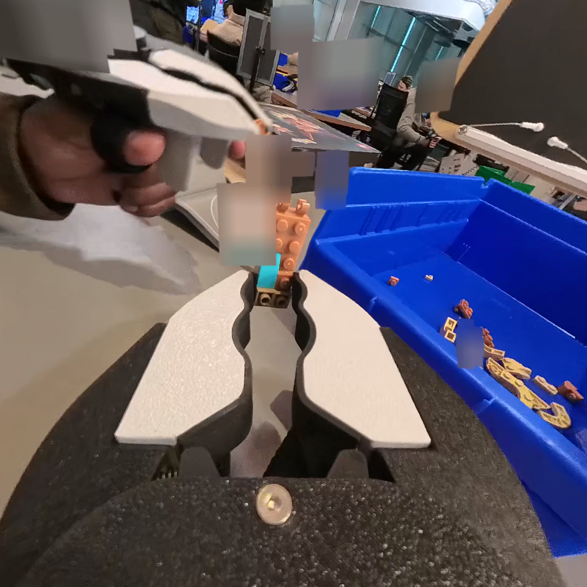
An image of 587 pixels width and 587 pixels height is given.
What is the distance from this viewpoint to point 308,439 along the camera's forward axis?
0.076m

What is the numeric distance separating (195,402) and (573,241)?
16.65 inches

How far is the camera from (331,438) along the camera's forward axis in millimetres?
69

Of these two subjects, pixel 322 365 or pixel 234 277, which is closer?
pixel 322 365

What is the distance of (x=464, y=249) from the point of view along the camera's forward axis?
0.406 meters

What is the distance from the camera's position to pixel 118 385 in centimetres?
7.1

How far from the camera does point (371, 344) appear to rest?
0.091 m

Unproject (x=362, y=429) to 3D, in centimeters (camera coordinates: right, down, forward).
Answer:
(1.5, 3.0, 6.7)

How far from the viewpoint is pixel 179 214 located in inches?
13.27

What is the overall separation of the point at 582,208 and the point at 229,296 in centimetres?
258.6

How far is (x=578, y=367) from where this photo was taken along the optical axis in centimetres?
30.3

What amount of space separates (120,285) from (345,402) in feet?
0.717

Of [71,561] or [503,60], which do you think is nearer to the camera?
[71,561]

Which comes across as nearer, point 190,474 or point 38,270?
point 190,474

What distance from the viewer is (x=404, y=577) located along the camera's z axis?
44 millimetres

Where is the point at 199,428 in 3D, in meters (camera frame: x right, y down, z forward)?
(-0.020, 0.029, 0.064)

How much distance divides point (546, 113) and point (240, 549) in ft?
1.926
